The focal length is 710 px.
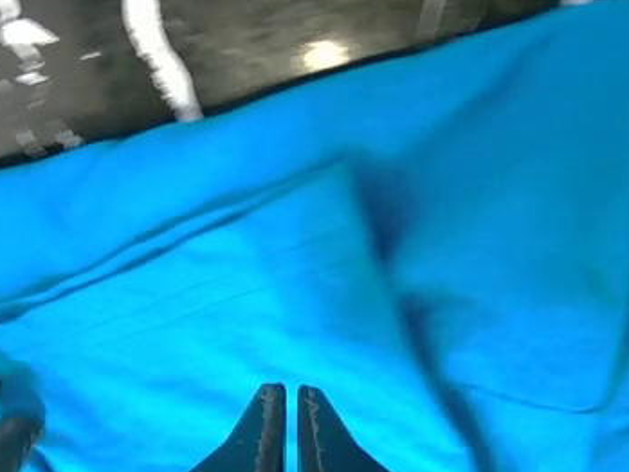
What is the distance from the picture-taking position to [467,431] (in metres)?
0.172

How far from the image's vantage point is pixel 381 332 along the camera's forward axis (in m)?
0.166

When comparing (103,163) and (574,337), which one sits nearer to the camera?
(574,337)

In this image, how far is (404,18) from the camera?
142 millimetres

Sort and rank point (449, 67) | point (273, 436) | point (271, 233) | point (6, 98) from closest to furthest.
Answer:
point (273, 436) < point (449, 67) < point (271, 233) < point (6, 98)

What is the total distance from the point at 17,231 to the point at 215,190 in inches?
2.81

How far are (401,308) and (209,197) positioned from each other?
0.052 m

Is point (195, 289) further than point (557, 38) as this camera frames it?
Yes

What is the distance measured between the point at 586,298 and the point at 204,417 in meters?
0.116

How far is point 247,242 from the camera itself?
0.551 ft

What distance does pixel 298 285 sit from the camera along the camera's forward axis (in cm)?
16.9

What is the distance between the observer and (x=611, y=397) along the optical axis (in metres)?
0.155

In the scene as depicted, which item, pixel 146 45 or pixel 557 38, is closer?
pixel 557 38

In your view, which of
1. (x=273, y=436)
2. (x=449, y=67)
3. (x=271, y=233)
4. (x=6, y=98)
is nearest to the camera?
(x=273, y=436)

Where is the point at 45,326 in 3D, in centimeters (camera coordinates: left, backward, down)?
(8.2, -21.2, 2.8)

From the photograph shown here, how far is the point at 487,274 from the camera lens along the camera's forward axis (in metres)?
0.151

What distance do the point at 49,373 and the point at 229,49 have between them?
12.6 cm

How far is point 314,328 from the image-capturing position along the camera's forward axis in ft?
0.566

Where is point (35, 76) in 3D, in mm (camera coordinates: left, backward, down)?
(71, -182, -40)

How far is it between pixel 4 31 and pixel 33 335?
91 millimetres

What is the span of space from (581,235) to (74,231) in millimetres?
129

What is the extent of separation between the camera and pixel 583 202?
13.8 centimetres

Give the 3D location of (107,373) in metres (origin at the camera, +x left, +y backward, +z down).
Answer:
(0.064, -0.213, 0.042)
